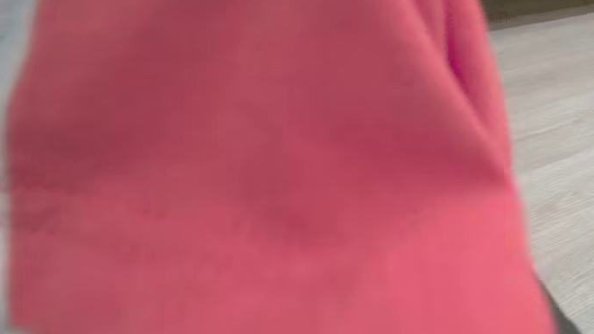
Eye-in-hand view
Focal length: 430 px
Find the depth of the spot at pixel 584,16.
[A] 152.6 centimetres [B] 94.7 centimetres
A

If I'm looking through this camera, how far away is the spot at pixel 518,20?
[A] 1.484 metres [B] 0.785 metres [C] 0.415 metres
A

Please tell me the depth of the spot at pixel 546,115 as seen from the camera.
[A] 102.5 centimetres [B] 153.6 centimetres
A

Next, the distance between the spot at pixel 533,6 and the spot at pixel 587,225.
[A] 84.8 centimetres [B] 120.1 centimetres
B

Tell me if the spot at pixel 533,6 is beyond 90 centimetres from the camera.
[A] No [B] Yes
B

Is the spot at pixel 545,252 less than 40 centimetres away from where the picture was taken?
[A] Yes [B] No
B

